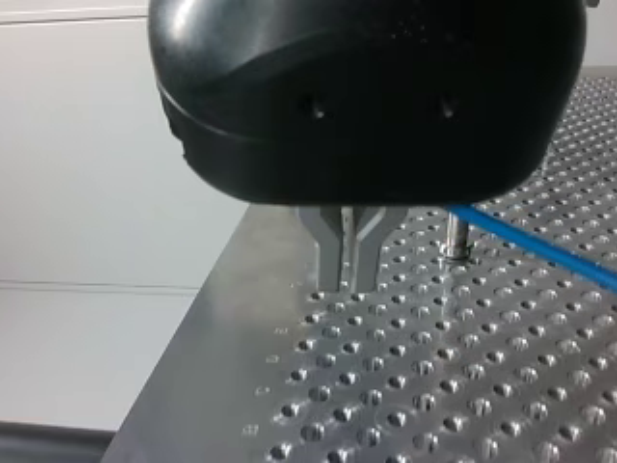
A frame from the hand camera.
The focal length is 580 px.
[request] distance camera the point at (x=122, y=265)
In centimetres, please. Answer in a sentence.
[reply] In camera coordinates, the point at (x=122, y=265) has a depth of 152.2 cm.
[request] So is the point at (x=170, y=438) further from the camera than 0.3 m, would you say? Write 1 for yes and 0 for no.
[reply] 0
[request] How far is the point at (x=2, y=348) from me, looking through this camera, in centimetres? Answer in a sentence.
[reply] The point at (x=2, y=348) appears at a camera distance of 137.7 cm.
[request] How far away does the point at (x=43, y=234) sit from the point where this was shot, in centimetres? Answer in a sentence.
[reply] The point at (x=43, y=234) appears at a camera distance of 151.4 cm.
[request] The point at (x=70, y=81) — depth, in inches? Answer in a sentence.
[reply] Measured from the camera, the point at (x=70, y=81) is 51.2 in away.
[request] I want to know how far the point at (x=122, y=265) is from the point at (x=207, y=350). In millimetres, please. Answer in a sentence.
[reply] Taking depth into account, the point at (x=122, y=265) and the point at (x=207, y=350) are 1339 mm apart.
